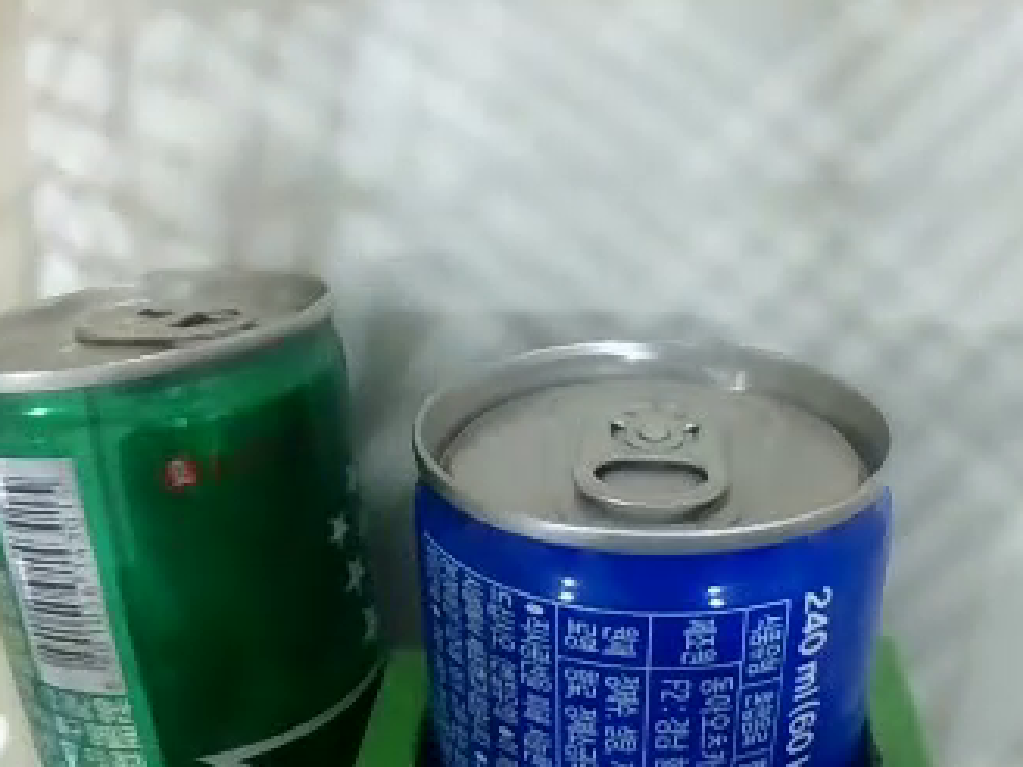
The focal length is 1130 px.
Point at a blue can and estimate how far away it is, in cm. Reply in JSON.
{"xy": [656, 668], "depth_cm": 10.6}
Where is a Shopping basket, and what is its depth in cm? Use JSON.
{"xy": [834, 135], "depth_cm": 14.4}
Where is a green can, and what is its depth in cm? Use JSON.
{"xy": [160, 544], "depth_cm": 11.8}
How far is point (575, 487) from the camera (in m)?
0.11
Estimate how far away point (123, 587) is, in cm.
11.8
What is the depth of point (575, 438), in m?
0.12
